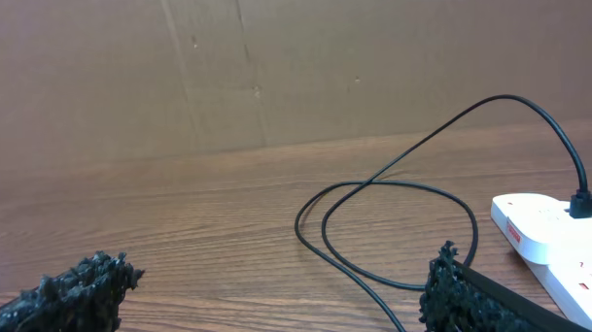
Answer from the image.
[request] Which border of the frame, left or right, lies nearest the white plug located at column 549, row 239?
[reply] right
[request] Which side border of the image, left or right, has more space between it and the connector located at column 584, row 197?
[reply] left
